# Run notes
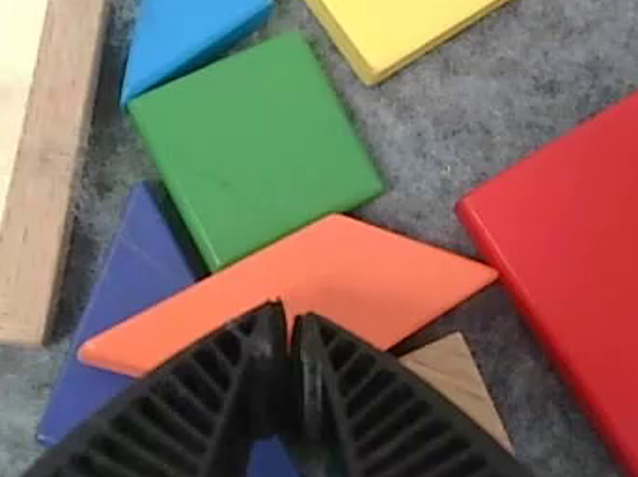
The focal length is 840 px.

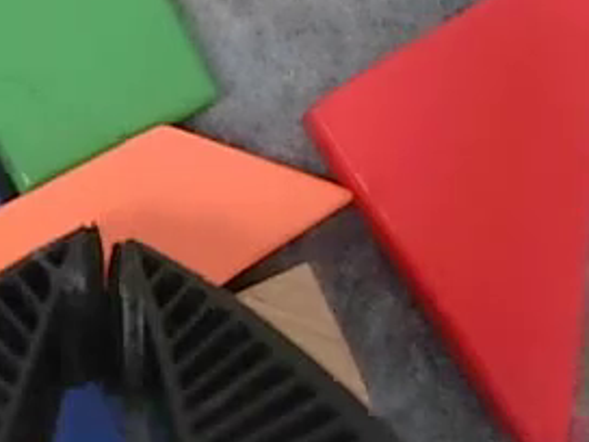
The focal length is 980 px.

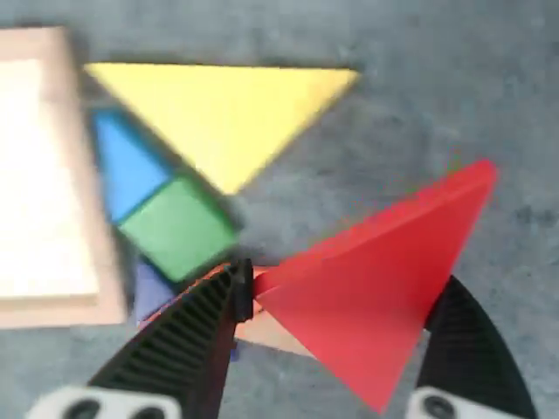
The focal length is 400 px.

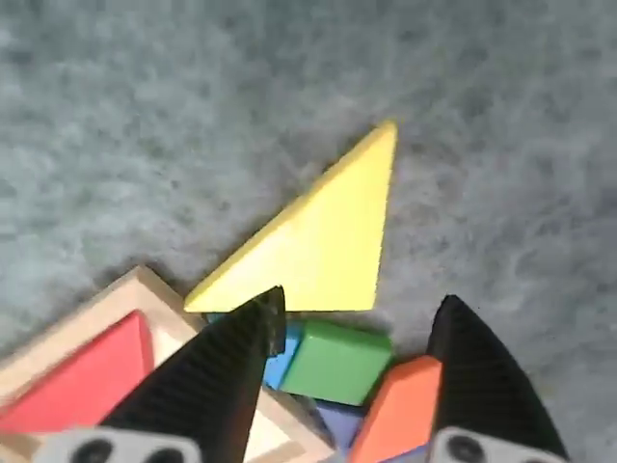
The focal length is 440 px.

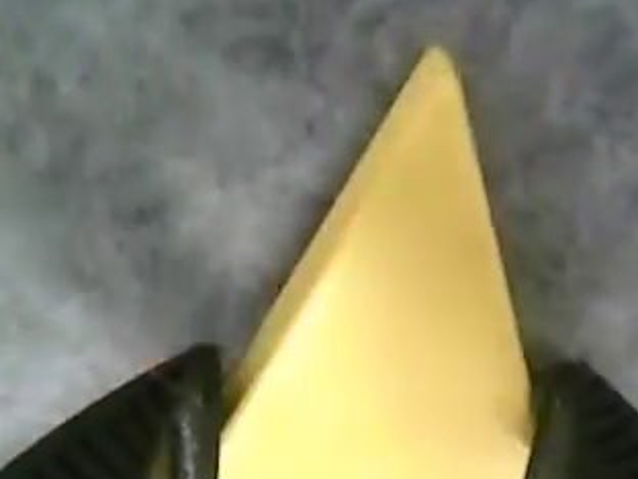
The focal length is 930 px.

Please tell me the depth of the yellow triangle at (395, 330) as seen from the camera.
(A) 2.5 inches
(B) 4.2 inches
B
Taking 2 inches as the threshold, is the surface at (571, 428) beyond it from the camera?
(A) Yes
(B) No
A
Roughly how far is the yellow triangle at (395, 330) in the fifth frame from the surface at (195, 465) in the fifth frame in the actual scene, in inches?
1.1 inches.
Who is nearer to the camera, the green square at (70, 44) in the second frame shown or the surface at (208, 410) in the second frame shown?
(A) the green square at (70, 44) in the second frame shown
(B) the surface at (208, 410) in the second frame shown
B
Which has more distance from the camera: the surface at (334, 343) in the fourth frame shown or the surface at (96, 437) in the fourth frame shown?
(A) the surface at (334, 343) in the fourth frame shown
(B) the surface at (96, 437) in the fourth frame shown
A
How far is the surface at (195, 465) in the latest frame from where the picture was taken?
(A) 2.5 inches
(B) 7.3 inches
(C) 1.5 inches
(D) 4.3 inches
D
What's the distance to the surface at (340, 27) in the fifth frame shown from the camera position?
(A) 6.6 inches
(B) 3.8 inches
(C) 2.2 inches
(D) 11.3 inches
B
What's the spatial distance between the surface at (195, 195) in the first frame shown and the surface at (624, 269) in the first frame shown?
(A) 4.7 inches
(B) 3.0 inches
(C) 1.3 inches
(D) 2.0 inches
B
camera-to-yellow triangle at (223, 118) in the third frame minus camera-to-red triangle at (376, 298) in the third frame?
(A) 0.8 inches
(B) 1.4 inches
B
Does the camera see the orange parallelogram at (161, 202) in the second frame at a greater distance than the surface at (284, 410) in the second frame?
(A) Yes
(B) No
A
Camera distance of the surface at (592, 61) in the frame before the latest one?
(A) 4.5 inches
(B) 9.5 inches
A
